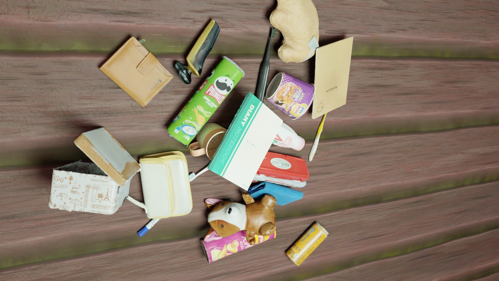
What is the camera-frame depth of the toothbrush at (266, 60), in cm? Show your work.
Edge pixels: (272, 27), (258, 98)
Real size parallel to the image plane ≈ 19.3 cm
Size in pixels = sqrt((272 - 258)^2 + (98 - 27)^2) = 72 px
Focal length ≈ 360 px
Depth = focal length * real size / size in pixels = 360 * 19.3 / 72 = 96.5 cm
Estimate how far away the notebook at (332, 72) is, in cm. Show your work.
Edge pixels: (352, 37), (312, 118)
Real size parallel to the image plane ≈ 25.5 cm
Size in pixels = sqrt((352 - 312)^2 + (118 - 37)^2) = 90 px
Depth = focal length * real size / size in pixels = 360 * 25.5 / 90 = 102.0 cm
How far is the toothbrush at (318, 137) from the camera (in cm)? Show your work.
Edge pixels: (326, 113), (309, 161)
Real size parallel to the image plane ≈ 15.5 cm
Size in pixels = sqrt((326 - 309)^2 + (161 - 113)^2) = 51 px
Depth = focal length * real size / size in pixels = 360 * 15.5 / 51 = 109.4 cm
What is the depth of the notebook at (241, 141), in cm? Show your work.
Edge pixels: (265, 105), (226, 179)
Real size parallel to the image plane ≈ 21.0 cm
Size in pixels = sqrt((265 - 226)^2 + (179 - 105)^2) = 84 px
Depth = focal length * real size / size in pixels = 360 * 21.0 / 84 = 90.0 cm
